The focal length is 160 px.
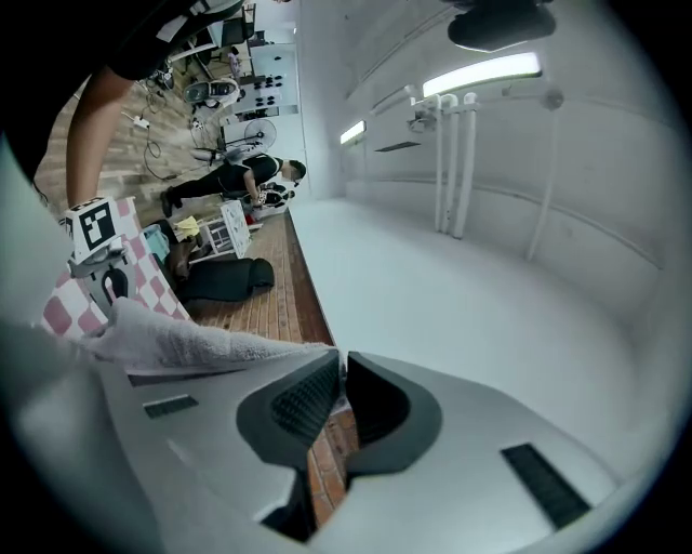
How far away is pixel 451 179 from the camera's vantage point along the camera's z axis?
4.018 feet

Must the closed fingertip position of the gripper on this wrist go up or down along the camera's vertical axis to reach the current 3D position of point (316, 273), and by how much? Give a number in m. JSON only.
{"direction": "up", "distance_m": 0.062}

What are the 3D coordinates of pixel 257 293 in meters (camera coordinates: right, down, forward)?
(-0.657, 0.140, 1.104)

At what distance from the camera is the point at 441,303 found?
0.70m

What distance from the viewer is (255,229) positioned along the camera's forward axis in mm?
2673

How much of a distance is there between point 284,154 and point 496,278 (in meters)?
5.06

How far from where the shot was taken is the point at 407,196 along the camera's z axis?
2.29 meters

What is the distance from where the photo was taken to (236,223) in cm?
167.4

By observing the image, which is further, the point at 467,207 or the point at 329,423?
the point at 467,207

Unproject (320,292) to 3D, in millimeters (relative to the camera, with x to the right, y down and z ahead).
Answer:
(-143, 95, 847)

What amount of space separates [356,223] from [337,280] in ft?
3.83

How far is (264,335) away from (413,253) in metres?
1.10

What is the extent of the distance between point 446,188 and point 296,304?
1702 millimetres

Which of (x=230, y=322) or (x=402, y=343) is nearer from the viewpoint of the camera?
(x=402, y=343)

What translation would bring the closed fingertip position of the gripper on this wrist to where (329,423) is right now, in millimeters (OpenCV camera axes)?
(-57, 461, 340)

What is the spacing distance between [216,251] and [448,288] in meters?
2.10

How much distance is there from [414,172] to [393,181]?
0.47 metres

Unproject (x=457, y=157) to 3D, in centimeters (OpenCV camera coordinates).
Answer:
(101.6, -108.2, 114.6)

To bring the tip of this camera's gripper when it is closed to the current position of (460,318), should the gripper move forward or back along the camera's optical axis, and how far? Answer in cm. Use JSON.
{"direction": "forward", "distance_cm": 50.6}

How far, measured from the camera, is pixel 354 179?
3825 mm

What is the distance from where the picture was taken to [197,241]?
1022 mm

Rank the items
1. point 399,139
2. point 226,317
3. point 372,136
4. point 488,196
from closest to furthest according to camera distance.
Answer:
point 226,317 → point 488,196 → point 399,139 → point 372,136

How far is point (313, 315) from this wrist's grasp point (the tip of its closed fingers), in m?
0.83

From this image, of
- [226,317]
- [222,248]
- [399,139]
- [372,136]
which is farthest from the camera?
[372,136]

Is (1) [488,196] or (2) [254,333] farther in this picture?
(1) [488,196]

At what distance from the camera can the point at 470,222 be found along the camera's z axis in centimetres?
146.9

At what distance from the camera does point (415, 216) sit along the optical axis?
79.68 inches
